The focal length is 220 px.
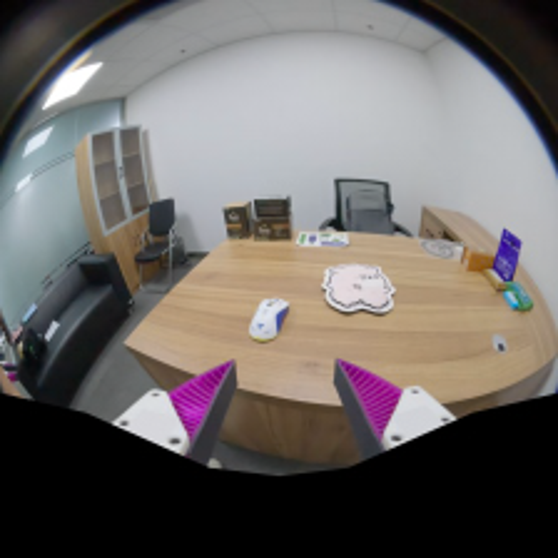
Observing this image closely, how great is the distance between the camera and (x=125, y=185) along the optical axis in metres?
1.903

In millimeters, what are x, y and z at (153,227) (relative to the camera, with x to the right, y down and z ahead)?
(-1546, -617, 2299)

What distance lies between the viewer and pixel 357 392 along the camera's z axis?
0.337 ft

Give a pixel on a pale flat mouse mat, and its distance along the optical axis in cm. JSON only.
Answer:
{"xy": [359, 290], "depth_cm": 54.0}

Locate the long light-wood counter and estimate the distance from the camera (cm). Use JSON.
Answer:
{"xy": [175, 320], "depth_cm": 51.4}

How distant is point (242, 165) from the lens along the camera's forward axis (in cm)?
195.8

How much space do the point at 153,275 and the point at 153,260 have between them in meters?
0.536

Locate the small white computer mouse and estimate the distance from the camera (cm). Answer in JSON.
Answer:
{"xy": [270, 317], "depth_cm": 46.2}

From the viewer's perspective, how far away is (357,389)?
0.106 m

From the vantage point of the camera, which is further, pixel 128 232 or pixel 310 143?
pixel 128 232

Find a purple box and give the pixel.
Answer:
[506, 252]

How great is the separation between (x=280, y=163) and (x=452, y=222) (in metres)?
1.557

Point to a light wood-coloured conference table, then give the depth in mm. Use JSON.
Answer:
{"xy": [374, 349], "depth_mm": 384}

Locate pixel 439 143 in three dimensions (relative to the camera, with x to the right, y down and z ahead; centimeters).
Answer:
(143.7, -121.1, 122.1)

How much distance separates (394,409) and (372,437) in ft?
0.061

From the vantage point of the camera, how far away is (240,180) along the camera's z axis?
6.748 feet

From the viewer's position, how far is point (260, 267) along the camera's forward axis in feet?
2.322

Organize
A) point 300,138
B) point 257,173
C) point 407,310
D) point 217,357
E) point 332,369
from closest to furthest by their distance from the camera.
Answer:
point 332,369
point 217,357
point 407,310
point 300,138
point 257,173

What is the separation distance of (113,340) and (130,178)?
6.122 feet

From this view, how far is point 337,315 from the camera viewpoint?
19.13 inches

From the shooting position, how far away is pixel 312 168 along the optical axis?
1.797 meters

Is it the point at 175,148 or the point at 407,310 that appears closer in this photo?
the point at 407,310
